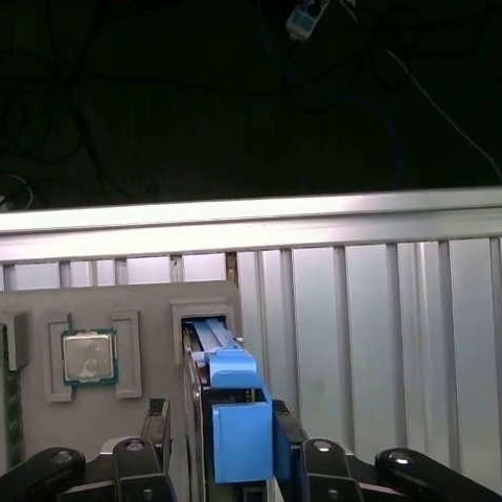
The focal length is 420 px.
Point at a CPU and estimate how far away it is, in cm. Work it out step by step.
Pixel: (88, 358)
Edge pixels: (61, 358), (115, 356)
Span in pixels = √((115 - 61)² + (358 - 356)²) = 54 px
Real span ≈ 3.5 cm
Depth = focal length · real span / span in pixels = 420 · 3.5 / 54 = 27.2 cm
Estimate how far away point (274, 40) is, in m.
1.123
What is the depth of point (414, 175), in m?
1.144
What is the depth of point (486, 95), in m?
1.149
